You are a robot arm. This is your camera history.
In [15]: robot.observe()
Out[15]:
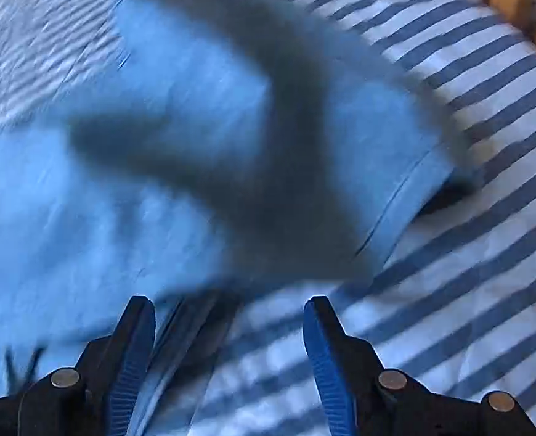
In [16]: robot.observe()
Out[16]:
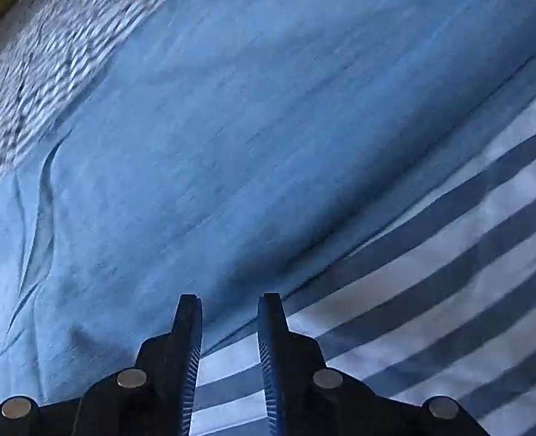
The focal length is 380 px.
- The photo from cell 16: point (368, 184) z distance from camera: 14.6 centimetres.
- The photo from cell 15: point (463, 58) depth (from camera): 19.2 centimetres.
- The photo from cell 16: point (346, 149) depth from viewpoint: 14.8 centimetres.
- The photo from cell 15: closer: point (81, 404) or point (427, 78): Point (81, 404).
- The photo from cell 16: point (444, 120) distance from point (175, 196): 12.3 centimetres.
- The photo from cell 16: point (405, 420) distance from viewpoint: 6.8 centimetres.
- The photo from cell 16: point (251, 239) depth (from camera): 15.5 centimetres.
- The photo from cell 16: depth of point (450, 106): 13.8 centimetres.
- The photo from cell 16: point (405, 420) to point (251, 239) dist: 10.0 centimetres.
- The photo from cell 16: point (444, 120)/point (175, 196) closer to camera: Point (444, 120).
